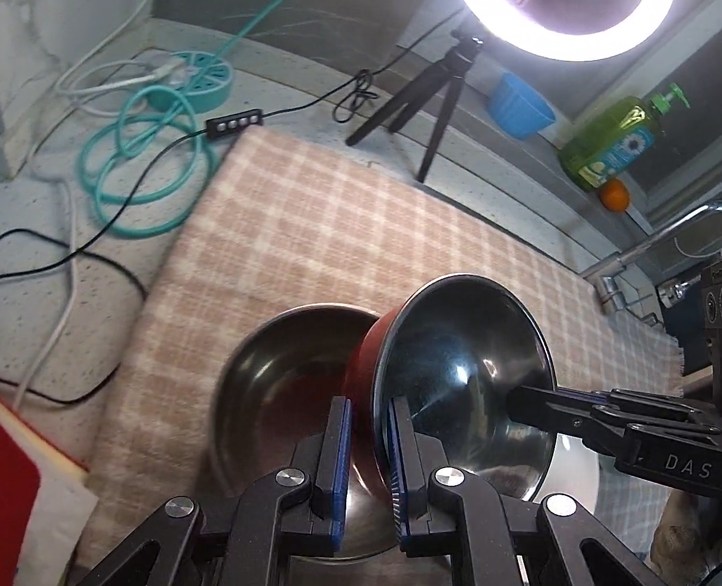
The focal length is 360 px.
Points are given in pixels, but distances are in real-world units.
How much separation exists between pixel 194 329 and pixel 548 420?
0.731ft

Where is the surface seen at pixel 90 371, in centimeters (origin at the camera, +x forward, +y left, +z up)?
(20.7, 19.9, -5.4)

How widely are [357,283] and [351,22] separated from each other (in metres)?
0.35

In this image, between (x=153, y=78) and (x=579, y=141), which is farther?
(x=579, y=141)

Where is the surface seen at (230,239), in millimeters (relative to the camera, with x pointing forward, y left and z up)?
(271, 103, 43)

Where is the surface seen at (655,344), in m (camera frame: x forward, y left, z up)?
(0.576, -0.625, -0.100)

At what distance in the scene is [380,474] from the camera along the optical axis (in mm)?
101

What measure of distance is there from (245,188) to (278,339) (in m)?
0.17

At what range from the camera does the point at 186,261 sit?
0.806ft

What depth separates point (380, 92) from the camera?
1.479ft

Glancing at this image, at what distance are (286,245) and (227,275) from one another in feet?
0.19

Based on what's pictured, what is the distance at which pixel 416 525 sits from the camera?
65mm

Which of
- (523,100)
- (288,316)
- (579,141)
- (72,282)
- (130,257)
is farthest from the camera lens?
(579,141)

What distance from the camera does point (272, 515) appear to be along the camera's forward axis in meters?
0.06

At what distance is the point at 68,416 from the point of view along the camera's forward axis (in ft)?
0.60

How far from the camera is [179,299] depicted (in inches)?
9.23

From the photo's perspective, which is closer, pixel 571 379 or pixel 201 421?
pixel 201 421

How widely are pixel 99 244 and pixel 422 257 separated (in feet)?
0.99

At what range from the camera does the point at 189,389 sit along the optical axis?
0.700ft

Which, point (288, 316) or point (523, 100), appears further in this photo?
point (523, 100)

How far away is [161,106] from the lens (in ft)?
1.06

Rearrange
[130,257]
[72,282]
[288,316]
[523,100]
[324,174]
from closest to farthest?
[288,316], [72,282], [130,257], [324,174], [523,100]

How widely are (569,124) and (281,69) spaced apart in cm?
51.5
